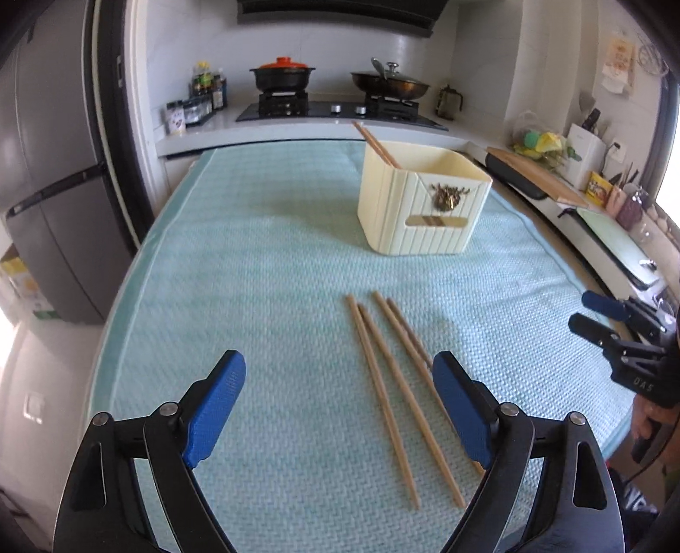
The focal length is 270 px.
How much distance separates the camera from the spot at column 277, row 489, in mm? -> 154 millimetres or so.
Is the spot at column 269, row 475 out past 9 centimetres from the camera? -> yes
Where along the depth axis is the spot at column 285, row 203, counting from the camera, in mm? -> I'd say 447 millimetres.
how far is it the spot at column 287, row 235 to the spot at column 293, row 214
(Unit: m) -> About 0.058 metres, straight-line.
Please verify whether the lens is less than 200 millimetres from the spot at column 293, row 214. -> no
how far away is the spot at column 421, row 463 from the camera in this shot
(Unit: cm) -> 17.6 centimetres, roughly.
